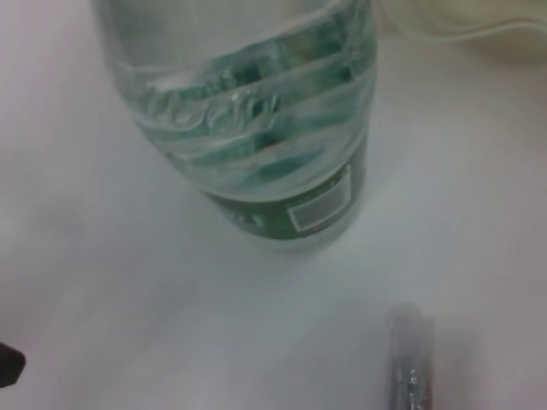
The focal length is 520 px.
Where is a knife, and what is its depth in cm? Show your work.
Pixel: (410, 367)
Endpoints: (388, 357), (432, 357)
Span in pixels = 432 - 388 = 44 px
Real span ≈ 1.6 cm
Distance from the camera = focal length * real span / span in pixels = 520 * 1.6 / 44 = 18.9 cm
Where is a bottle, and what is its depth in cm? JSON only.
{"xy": [265, 127], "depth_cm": 10.3}
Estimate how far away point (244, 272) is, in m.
0.21
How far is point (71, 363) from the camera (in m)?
0.21
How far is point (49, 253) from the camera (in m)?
0.22
